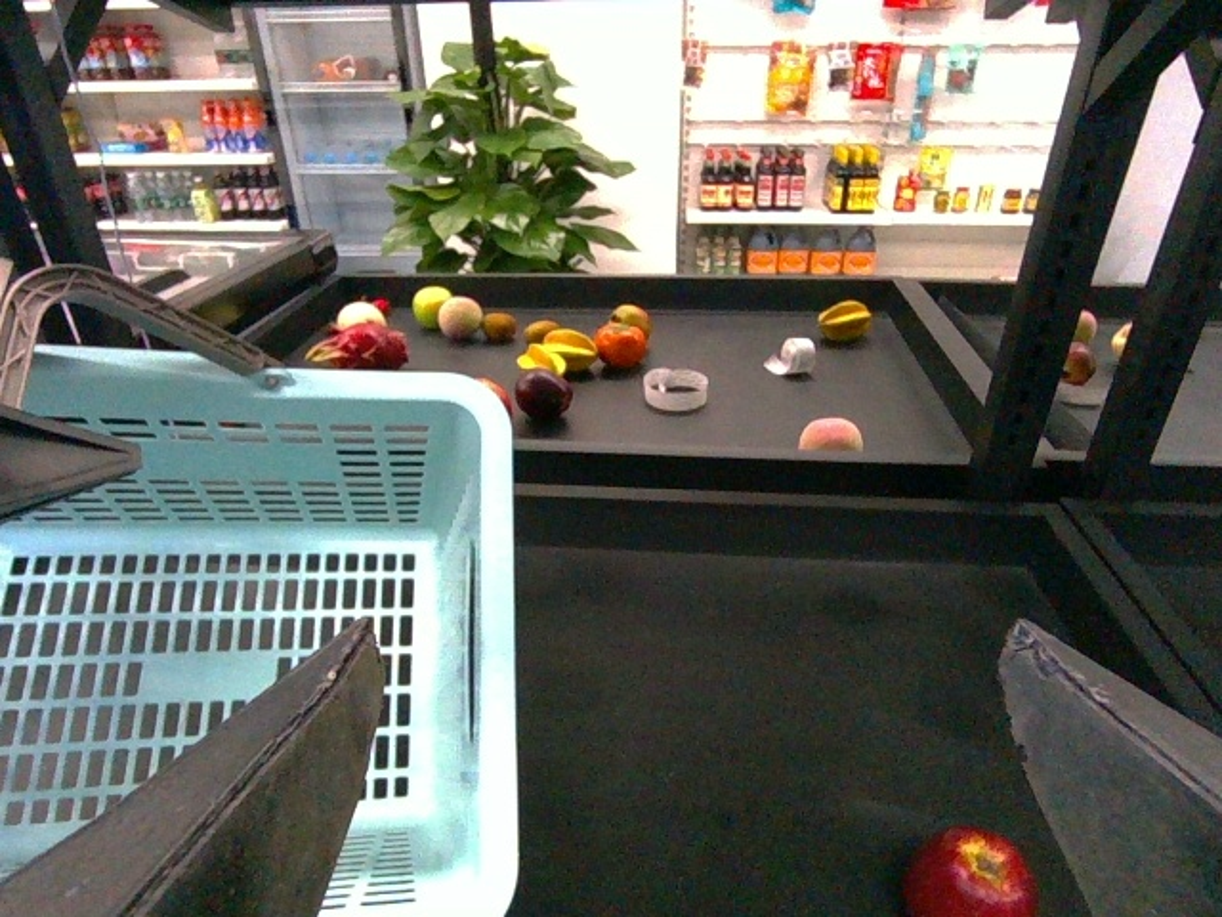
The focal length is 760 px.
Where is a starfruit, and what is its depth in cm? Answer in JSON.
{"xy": [844, 318], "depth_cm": 130.8}
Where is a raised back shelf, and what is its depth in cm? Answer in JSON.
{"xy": [726, 409], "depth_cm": 111.5}
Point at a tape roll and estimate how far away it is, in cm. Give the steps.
Position in the image: (673, 392)
Edges: (642, 390), (707, 390)
Size in the image = 707 - 642 = 65 px
Real size ≈ 9.7 cm
Depth = focal length · real size / size in the image = 760 · 9.7 / 65 = 113.4 cm
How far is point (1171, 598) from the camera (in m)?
0.745
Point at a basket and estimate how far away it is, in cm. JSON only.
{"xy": [251, 554], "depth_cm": 53.2}
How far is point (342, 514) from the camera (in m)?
0.523
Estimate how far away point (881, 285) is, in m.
1.424
